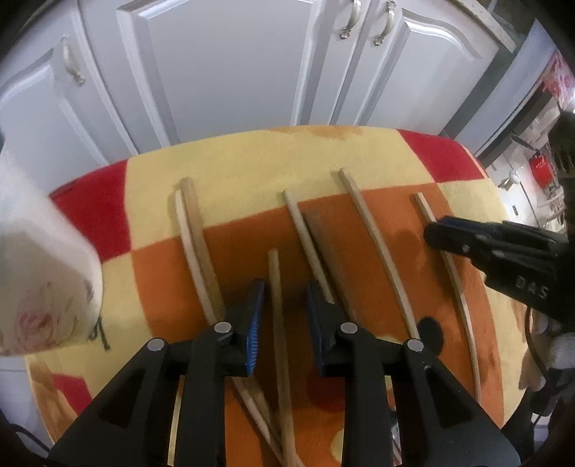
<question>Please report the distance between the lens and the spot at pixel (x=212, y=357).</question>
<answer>0.062 meters</answer>
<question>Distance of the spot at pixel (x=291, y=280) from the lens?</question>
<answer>0.130 meters</answer>
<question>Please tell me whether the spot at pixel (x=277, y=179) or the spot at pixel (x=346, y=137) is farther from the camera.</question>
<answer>the spot at pixel (x=346, y=137)</answer>
